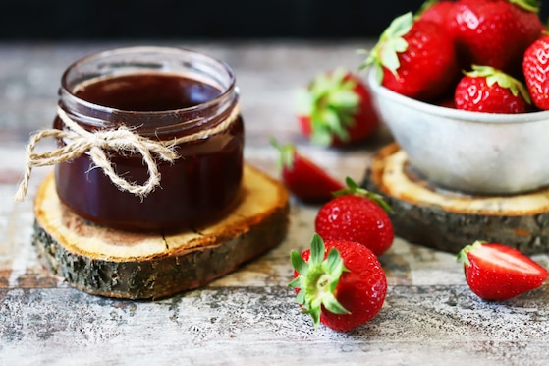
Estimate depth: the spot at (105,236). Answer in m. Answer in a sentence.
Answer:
The camera sees the spot at (105,236) at a depth of 0.536 m.
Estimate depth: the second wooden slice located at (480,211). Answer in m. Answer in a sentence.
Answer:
The camera sees the second wooden slice located at (480,211) at a depth of 0.560 m.
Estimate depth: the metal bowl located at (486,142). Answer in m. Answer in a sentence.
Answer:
The camera sees the metal bowl located at (486,142) at a depth of 0.550 m.
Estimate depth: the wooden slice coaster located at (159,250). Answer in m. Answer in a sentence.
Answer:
The camera sees the wooden slice coaster located at (159,250) at a depth of 0.528 m.
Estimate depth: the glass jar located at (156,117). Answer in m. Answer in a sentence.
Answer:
The camera sees the glass jar located at (156,117) at a depth of 0.519 m.
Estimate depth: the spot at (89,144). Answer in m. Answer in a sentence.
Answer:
The camera sees the spot at (89,144) at a depth of 0.513 m.
